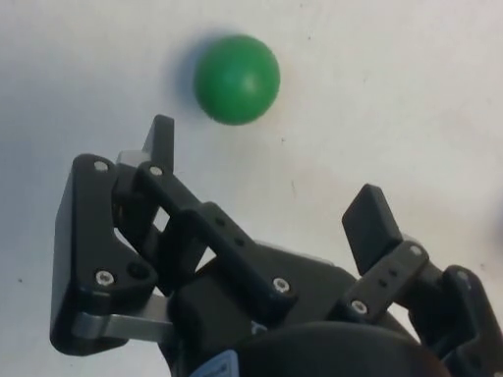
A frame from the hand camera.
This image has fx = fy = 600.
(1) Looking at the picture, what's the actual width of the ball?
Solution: Approximately 1.7 inches.
